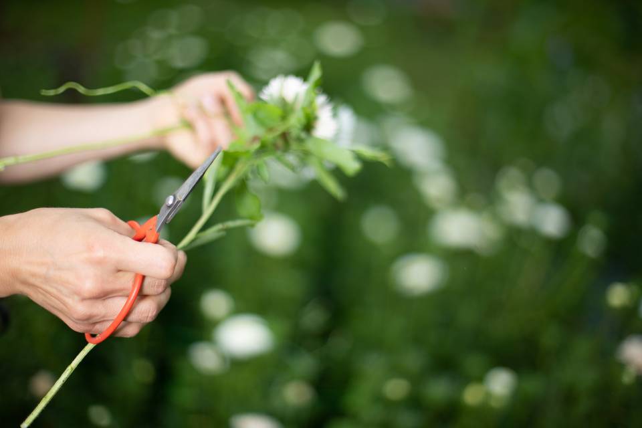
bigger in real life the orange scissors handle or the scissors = scissors
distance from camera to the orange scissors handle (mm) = 494
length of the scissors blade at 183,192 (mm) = 76
